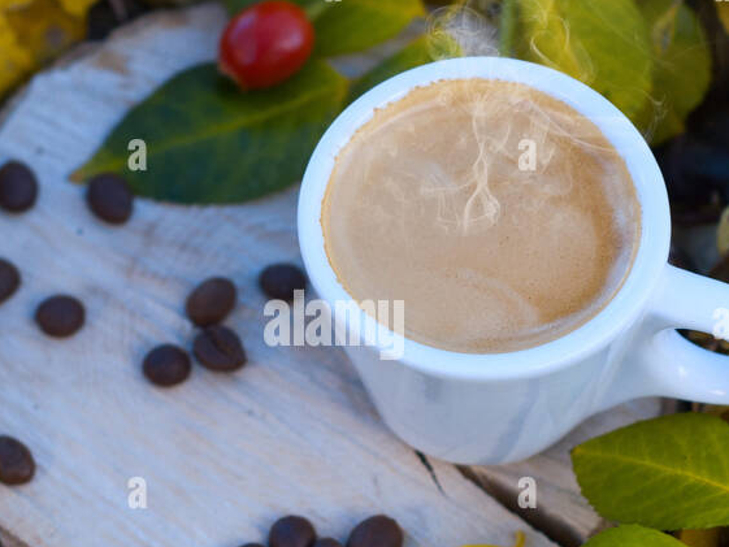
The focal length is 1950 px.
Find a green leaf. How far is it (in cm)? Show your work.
Pixel: (221, 137)
Endpoints: (76, 170), (343, 103)
Size in the image = sqrt((343 - 76)^2 + (170 - 103)^2) = 275 px
Actual size: about 6.2 cm
Distance = focal length * actual size / size in the image = 1950 * 6.2 / 275 = 44.0 cm
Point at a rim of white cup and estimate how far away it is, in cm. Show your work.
Pixel: (542, 351)
Endpoints: (299, 199), (667, 243)
Size in the image = sqrt((667 - 299)^2 + (243 - 199)^2) = 371 px
Actual size: about 7.1 cm
Distance = focal length * actual size / size in the image = 1950 * 7.1 / 371 = 37.3 cm
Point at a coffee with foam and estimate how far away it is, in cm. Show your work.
Pixel: (481, 215)
Endpoints: (322, 200), (637, 234)
Size in the image = sqrt((637 - 322)^2 + (234 - 200)^2) = 317 px
Actual size: about 6.2 cm
Distance = focal length * actual size / size in the image = 1950 * 6.2 / 317 = 38.1 cm
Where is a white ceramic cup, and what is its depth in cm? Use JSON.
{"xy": [580, 355], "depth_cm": 36.0}
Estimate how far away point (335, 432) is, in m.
0.419
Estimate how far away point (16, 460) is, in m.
0.408
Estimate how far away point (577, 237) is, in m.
0.382
